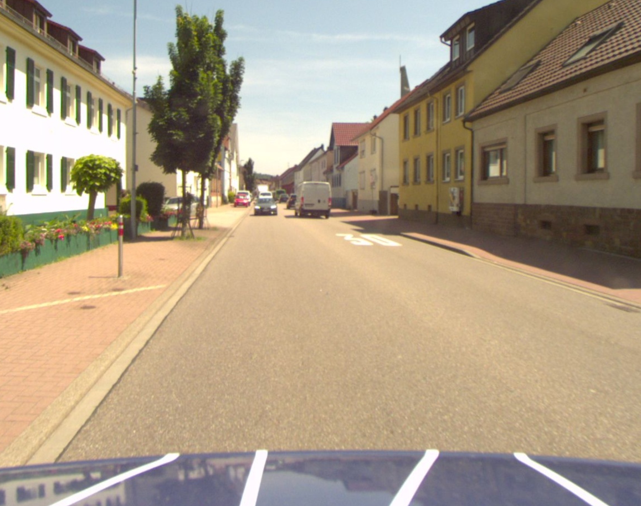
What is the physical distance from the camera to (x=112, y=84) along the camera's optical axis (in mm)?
29812

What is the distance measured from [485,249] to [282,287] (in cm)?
804

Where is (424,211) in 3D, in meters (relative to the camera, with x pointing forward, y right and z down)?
(27.70, 5.30, -2.30)

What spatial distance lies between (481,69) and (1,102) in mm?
18366

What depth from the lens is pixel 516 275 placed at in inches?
447

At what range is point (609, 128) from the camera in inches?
519

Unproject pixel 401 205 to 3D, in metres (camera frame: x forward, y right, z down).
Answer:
(32.09, 4.78, -3.06)

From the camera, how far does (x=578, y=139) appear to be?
14.4 m

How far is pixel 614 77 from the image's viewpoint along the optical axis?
12748 mm

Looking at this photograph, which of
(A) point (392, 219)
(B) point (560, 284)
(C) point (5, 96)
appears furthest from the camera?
(A) point (392, 219)

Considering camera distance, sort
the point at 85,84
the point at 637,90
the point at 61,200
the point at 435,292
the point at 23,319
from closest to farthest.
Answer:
the point at 23,319, the point at 435,292, the point at 637,90, the point at 61,200, the point at 85,84

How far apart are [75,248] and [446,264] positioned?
8.79 metres

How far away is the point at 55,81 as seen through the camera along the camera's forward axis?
20.1 meters

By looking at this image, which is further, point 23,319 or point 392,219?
point 392,219

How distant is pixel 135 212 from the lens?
1477cm

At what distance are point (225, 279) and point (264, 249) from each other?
5.28 metres

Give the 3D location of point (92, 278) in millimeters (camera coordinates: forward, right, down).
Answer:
(9114, -4341, 463)

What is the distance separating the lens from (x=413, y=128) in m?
29.3

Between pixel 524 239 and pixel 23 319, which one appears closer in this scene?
pixel 23 319

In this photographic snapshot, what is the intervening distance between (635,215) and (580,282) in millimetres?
3201

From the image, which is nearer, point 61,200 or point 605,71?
point 605,71

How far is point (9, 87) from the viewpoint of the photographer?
1629 cm

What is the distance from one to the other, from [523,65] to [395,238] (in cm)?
887
